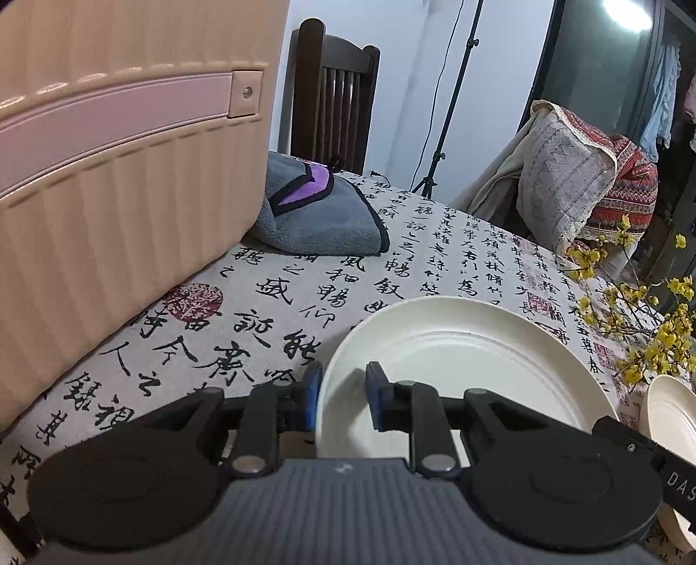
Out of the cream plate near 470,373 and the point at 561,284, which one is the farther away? the point at 561,284
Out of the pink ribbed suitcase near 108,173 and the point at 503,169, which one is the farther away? the point at 503,169
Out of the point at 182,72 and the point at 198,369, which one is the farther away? the point at 198,369
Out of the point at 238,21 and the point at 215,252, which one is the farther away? the point at 215,252
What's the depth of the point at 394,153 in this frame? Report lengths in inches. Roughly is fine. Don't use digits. sixty-two inches
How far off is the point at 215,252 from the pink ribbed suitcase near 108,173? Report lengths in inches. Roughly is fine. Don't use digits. four inches
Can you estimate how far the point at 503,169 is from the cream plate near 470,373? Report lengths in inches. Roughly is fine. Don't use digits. thirty-five inches
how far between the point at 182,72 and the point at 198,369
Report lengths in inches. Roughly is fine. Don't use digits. six inches
